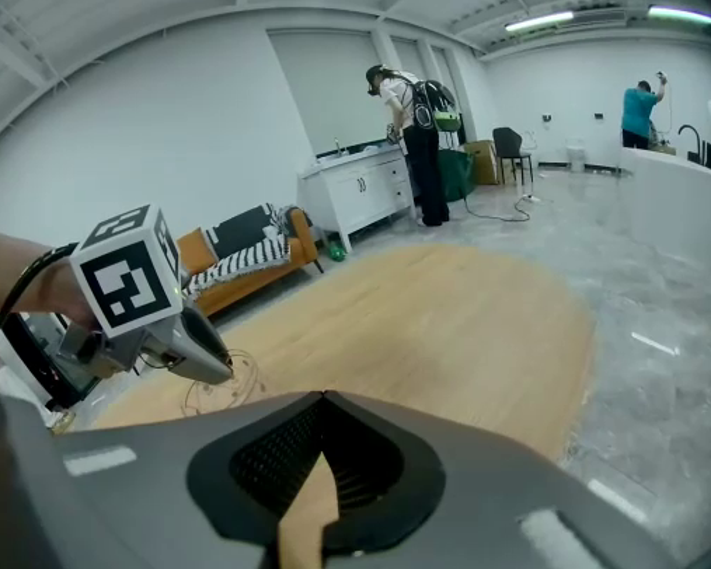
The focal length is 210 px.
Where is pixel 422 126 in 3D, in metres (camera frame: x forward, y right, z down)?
(1.361, 0.532, -1.166)

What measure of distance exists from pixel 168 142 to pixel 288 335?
2.06 meters

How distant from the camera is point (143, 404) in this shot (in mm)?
245

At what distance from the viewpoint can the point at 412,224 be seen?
2.07 metres

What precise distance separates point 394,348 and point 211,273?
1337mm

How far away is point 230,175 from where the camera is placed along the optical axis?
60.49 inches

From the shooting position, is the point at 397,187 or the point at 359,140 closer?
the point at 397,187

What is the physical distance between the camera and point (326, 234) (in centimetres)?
218.6

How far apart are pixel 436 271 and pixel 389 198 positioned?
1.80 meters

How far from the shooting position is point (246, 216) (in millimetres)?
1676

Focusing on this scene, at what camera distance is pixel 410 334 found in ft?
0.93

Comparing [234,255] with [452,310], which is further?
[234,255]

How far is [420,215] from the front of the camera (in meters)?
2.29

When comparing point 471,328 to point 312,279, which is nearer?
point 471,328

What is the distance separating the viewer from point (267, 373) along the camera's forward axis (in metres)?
0.28

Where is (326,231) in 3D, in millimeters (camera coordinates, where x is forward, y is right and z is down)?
(2187, -304, -560)

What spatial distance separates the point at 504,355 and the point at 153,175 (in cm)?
225.8

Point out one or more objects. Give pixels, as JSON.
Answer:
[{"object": "glass", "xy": [206, 384]}]
